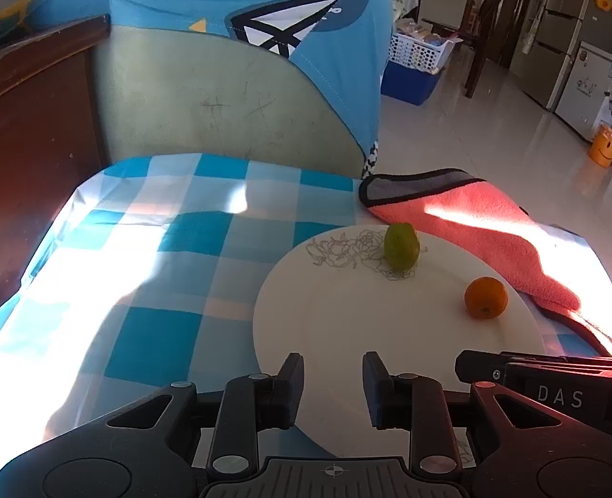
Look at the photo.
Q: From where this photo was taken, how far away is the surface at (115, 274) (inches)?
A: 9.8 in.
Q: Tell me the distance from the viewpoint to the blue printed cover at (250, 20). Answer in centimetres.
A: 27.6 cm.
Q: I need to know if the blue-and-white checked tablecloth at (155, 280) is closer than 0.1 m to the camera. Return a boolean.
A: False
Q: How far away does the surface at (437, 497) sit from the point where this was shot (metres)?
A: 0.046 m.
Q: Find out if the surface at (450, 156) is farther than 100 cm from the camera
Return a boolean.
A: True
